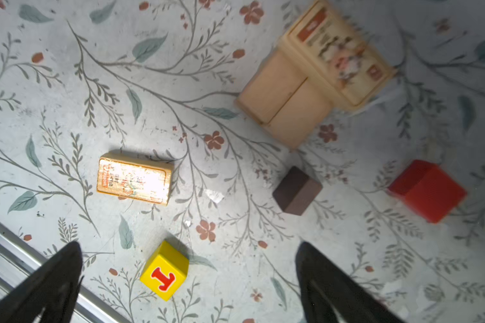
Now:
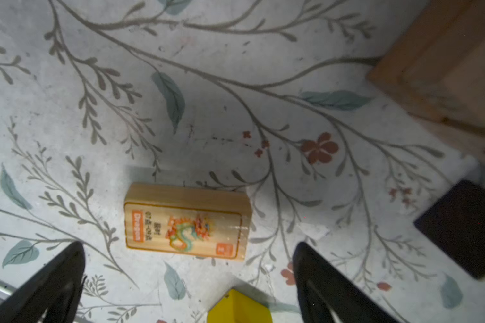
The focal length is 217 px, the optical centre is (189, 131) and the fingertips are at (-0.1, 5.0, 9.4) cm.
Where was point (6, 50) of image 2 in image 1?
[52, 70]
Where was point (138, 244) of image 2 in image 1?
[104, 189]
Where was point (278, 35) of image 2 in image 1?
[190, 77]
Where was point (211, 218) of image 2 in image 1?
[148, 173]
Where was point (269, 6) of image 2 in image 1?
[185, 63]
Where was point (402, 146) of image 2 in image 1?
[258, 142]
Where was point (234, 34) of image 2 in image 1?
[169, 74]
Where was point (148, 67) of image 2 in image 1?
[125, 86]
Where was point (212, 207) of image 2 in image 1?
[149, 166]
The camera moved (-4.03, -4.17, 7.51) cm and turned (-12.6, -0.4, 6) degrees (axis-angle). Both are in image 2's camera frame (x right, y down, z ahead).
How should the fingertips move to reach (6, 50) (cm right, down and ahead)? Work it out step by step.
Match in image 1: (52, 70)
Lens distortion: small
Without the rotation = (52, 70) rotated by (12.6, 0.4, -6) degrees = (34, 31)
Disparity in x = 34 - 6 = 28 px
Pixels from centre = 34 - 189 = -155 px
Depth = (focal length * move right - pixels from centre * move ahead) / disparity = (217 * (-4.03) - (-155) * 7.51) / 28 = (-874.51 - (-1164.05)) / 28 = 289.54 / 28 = 10.3 cm
Right of the camera ≈ -8.7 cm
Down from the camera ≈ -3.6 cm
Offset = (right, down, depth) - fingertips = (-8.7, -3.6, 10.3) - (-0.1, 5.0, 9.4) = (-8.6, -8.6, 0.9) cm
Is that point where the fingertips would close? no
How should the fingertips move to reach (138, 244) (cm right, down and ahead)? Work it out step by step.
Match in image 1: (104, 189)
Lens distortion: small
Without the rotation = (104, 189) rotated by (12.6, 0.4, -6) degrees = (113, 148)
Disparity in y = 148 - 244 = -96 px
Pixels from centre = 148 - 131 = 17 px
Depth = (focal length * move down - pixels from centre * move ahead) / disparity = (217 * (-4.17) - 17 * 7.51) / (-96) = (-904.89 - 127.67) / (-96) = -1032.56 / (-96) = 10.8 cm
Right of the camera ≈ -2.5 cm
Down from the camera ≈ 5.3 cm
Offset = (right, down, depth) - fingertips = (-2.5, 5.3, 10.8) - (-0.1, 5.0, 9.4) = (-2.4, 0.3, 1.4) cm
Is that point where the fingertips would close? maybe
